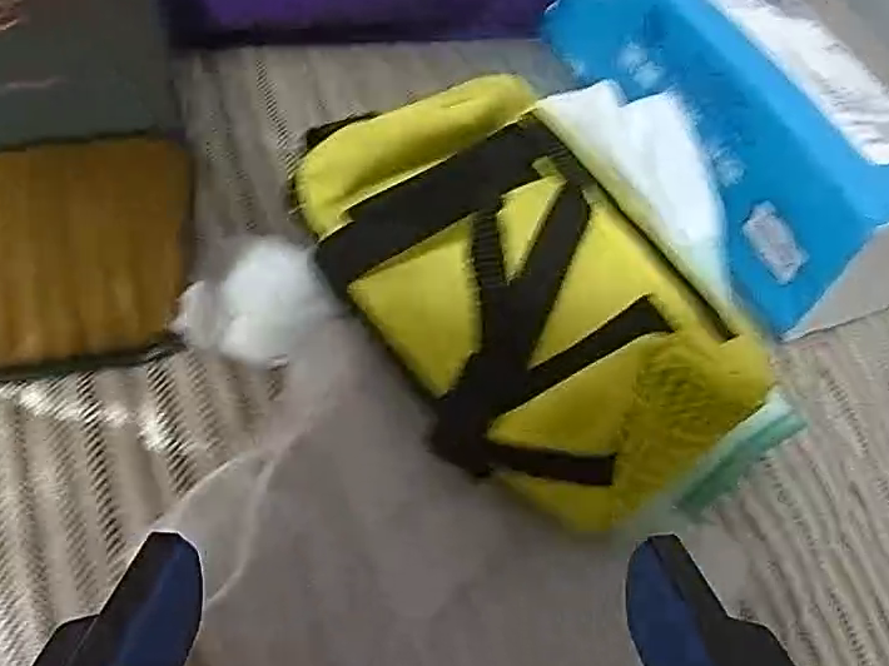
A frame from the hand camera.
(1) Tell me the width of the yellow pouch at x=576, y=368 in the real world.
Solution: approximately 4.0in
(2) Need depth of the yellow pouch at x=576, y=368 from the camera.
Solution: approximately 5.7in
